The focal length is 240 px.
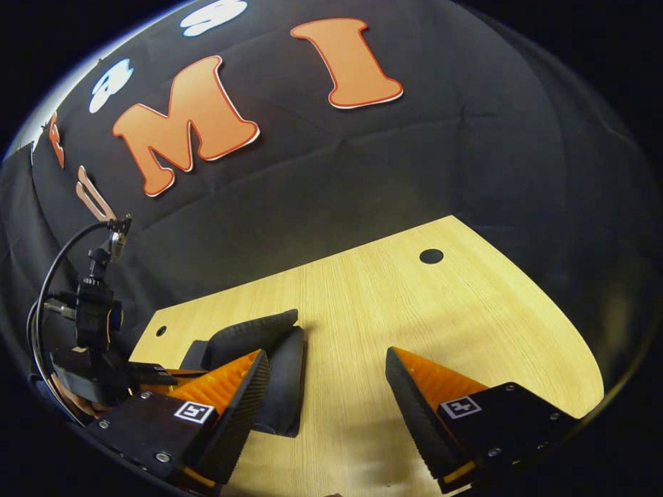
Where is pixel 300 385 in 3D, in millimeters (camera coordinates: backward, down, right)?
(-325, 262, -50)

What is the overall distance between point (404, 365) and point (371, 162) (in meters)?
0.467

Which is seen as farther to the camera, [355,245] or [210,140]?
[355,245]

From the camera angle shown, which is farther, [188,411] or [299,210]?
[299,210]

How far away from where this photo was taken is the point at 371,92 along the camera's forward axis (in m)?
0.365

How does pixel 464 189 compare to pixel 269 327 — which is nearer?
pixel 269 327

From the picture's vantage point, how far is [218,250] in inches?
23.61

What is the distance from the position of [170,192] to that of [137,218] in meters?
0.185

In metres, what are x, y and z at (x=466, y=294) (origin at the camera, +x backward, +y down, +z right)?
(-0.378, 0.096, 0.258)

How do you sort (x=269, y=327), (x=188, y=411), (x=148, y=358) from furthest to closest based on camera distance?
(x=148, y=358) > (x=269, y=327) > (x=188, y=411)

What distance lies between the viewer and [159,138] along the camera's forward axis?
371 mm

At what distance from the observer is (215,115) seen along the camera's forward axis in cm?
36.6

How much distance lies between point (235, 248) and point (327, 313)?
0.328 m

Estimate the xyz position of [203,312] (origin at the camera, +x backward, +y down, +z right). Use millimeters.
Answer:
(-623, 225, -402)

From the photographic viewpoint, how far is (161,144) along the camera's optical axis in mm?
383

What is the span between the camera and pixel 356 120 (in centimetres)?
40.8

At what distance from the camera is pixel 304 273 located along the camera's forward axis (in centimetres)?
62.1

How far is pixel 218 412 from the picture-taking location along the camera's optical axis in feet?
0.207

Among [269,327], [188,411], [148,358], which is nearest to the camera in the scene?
[188,411]

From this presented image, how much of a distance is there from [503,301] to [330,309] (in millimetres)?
356

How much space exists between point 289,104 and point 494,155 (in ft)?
1.698

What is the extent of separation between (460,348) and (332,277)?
35.4cm

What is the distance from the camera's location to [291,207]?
534 mm
